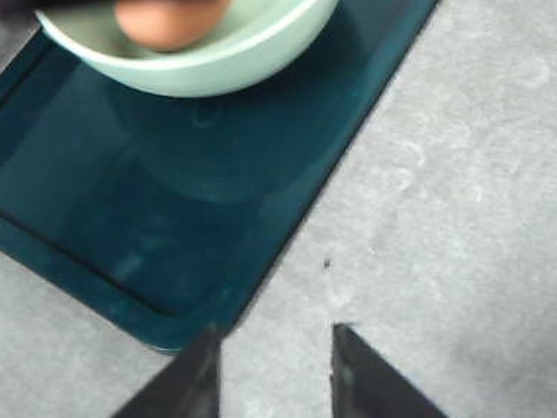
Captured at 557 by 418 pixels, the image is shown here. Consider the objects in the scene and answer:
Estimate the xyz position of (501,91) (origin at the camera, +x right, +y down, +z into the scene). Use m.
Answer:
(0.092, -0.048, 0.273)

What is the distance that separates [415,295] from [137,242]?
0.111m

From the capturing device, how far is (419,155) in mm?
268

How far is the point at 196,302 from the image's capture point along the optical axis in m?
0.254

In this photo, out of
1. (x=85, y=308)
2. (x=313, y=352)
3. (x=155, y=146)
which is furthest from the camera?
(x=155, y=146)

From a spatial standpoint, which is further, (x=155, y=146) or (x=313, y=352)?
(x=155, y=146)

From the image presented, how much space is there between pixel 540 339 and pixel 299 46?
13.6 cm

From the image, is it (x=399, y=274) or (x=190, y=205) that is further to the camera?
(x=190, y=205)

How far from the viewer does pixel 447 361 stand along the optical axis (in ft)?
0.773

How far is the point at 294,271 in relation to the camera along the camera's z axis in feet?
0.846

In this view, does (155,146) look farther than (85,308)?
Yes

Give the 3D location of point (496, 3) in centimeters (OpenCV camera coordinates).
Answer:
(9.5, -9.0, 29.0)

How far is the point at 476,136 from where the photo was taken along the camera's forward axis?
267 mm

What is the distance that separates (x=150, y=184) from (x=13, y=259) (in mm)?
65

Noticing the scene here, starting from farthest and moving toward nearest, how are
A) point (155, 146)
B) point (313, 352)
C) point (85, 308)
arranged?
point (155, 146) > point (85, 308) > point (313, 352)

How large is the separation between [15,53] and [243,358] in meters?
0.191

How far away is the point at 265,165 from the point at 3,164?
118 millimetres

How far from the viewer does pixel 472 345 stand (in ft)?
0.774

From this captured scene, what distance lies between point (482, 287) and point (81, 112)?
0.187 meters

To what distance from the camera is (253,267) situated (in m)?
0.253

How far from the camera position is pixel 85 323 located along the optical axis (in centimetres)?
26.3

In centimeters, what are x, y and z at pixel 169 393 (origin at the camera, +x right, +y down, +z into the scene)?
(-1.6, 2.7, 9.7)

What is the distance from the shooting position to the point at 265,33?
0.227 m
